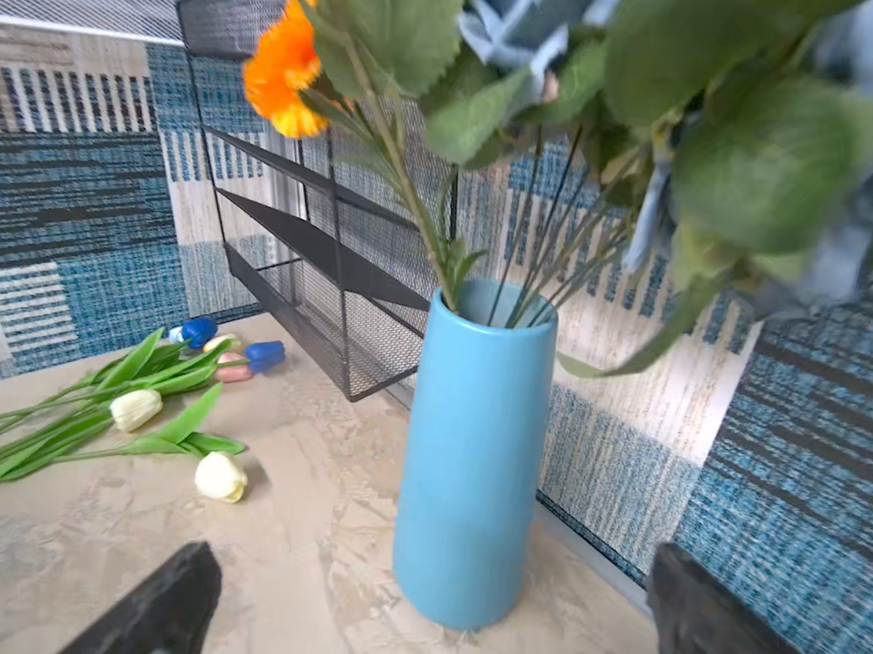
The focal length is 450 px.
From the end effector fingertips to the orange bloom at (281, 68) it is 225 millimeters.
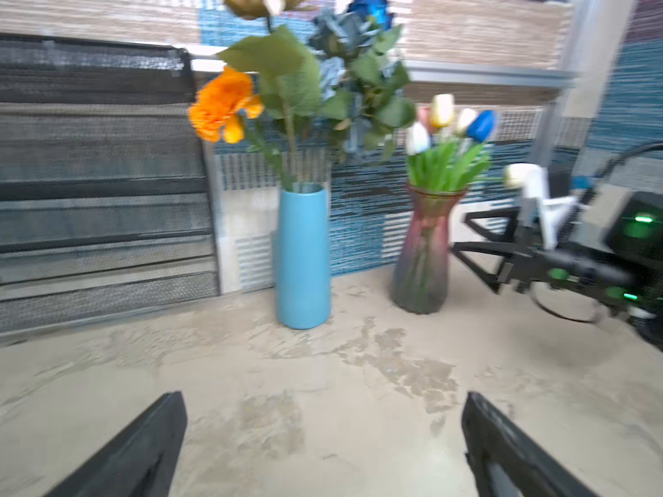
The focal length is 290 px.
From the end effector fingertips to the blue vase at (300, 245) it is 332 millimeters.
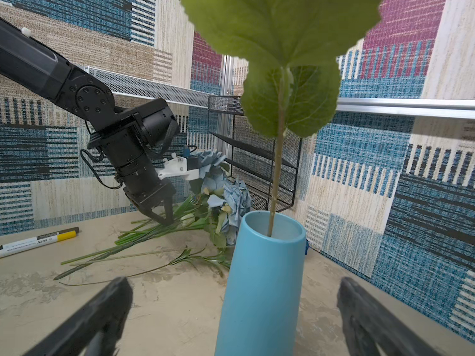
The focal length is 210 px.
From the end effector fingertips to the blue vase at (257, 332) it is 162 millimeters.
